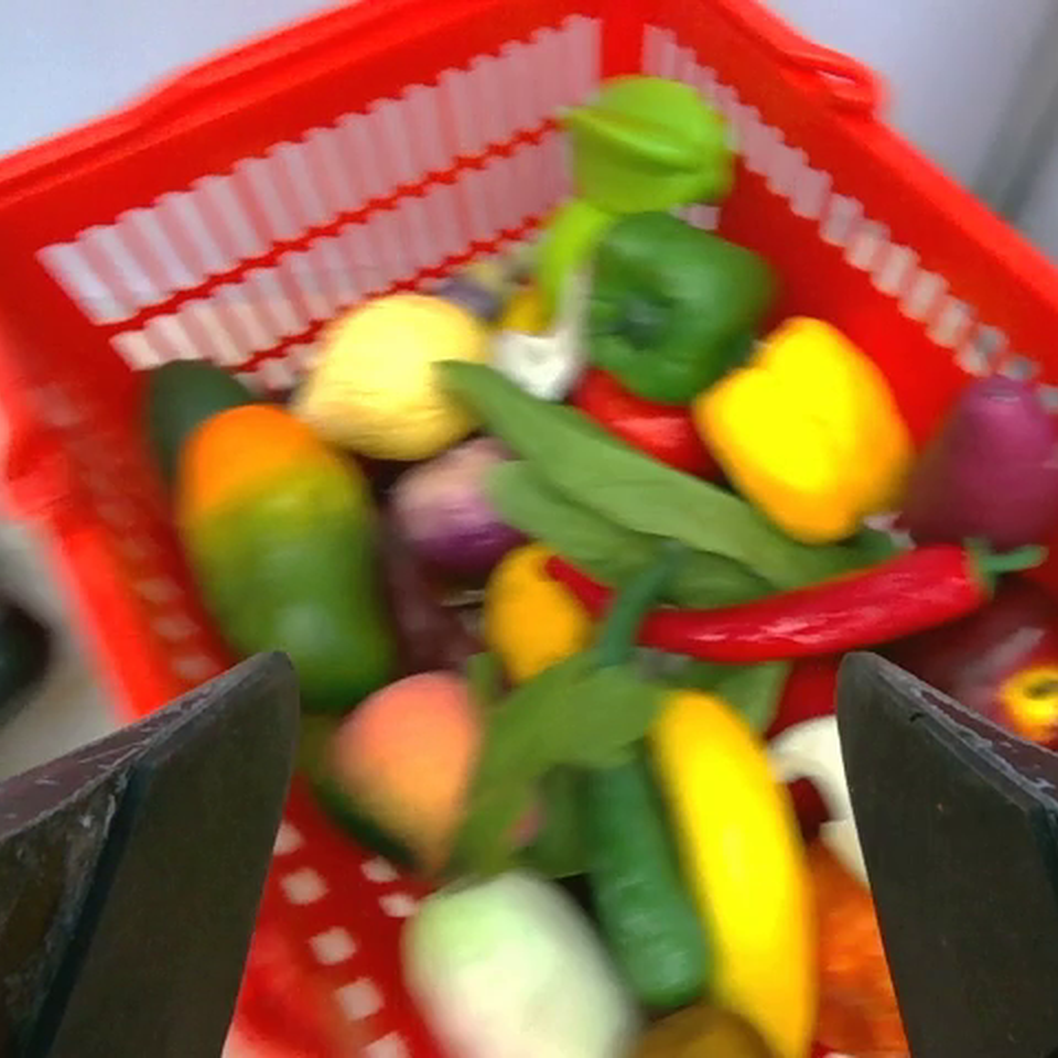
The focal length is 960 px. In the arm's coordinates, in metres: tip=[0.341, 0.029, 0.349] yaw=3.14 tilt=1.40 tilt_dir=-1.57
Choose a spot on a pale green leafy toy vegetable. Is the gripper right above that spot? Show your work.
Pale green leafy toy vegetable: at (510, 975)
Where the gripper would land: (591, 876)
Offset right in the picture ≈ -0.023 m
Offset up in the picture ≈ -0.029 m
Picture right, in the arm's axes = (cos(yaw), sin(yaw)) = (cos(3.14), sin(3.14)) = (-1.000, 0.002)
Picture up, in the arm's axes = (-sin(yaw), cos(yaw)) = (-0.002, -1.000)
Move = offset right × picture right + offset up × picture up = -0.023 × (-1.000, 0.002) + (-0.029) × (-0.002, -1.000) = (0.023, 0.029) m
Target = tip + move = (0.341, 0.029) + (0.023, 0.029) = (0.364, 0.058) m
Length of the move = √(0.023² + 0.029²) = 0.037 m
Lined up (within 0.02 m)? 0.037 ≥ 0.02, so no
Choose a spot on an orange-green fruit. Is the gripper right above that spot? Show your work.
Orange-green fruit: at (276, 516)
Where the gripper would land: (591, 876)
Offset right in the picture ≈ -0.108 m
Offset up in the picture ≈ 0.115 m
Picture right, in the arm's axes = (cos(yaw), sin(yaw)) = (cos(3.14), sin(3.14)) = (-1.000, 0.002)
Picture up, in the arm's axes = (-sin(yaw), cos(yaw)) = (-0.002, -1.000)
Move = offset right × picture right + offset up × picture up = -0.108 × (-1.000, 0.002) + 0.115 × (-0.002, -1.000) = (0.108, -0.115) m
Target = tip + move = (0.341, 0.029) + (0.108, -0.115) = (0.449, -0.086) m
Length of the move = √(0.108² + (-0.115)²) = 0.158 m
Lined up (within 0.02 m)? 0.158 ≥ 0.02, so no
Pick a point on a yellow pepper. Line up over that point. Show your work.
Yellow pepper: at (801, 424)
Where the gripper would land: (591, 876)
Offset right in the picture ≈ 0.082 m
Offset up in the picture ≈ 0.164 m
Picture right, in the arm's axes = (cos(yaw), sin(yaw)) = (cos(3.14), sin(3.14)) = (-1.000, 0.002)
Picture up, in the arm's axes = (-sin(yaw), cos(yaw)) = (-0.002, -1.000)
Move = offset right × picture right + offset up × picture up = 0.082 × (-1.000, 0.002) + 0.164 × (-0.002, -1.000) = (-0.082, -0.164) m
Target = tip + move = (0.341, 0.029) + (-0.082, -0.164) = (0.259, -0.135) m
Length of the move = √((-0.082)² + (-0.164)²) = 0.183 m
Lined up already (within 0.02 m)? 0.183 ≥ 0.02, so no
